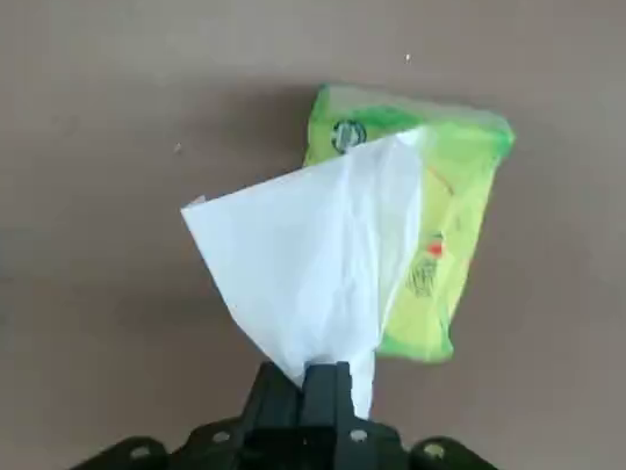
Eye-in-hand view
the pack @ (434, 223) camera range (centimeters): 20.4
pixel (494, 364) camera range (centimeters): 31.0
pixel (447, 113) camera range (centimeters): 21.5
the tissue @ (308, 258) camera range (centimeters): 14.4
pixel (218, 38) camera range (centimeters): 23.8
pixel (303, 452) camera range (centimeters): 11.2
